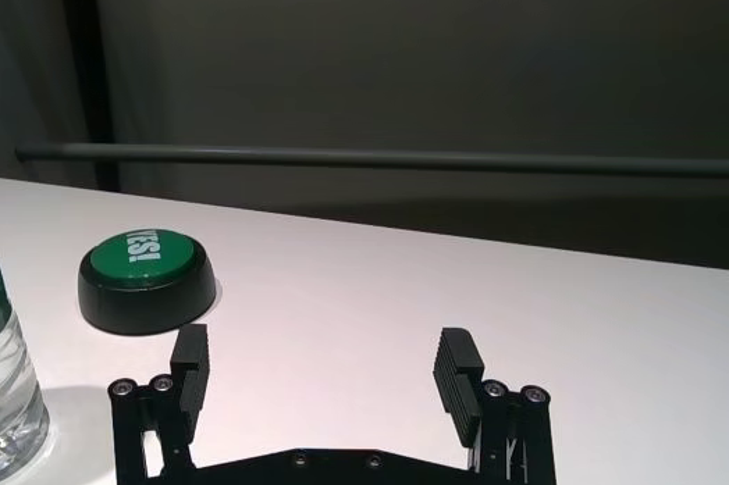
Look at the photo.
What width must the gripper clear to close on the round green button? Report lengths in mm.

83 mm

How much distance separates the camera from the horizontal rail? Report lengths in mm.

739 mm

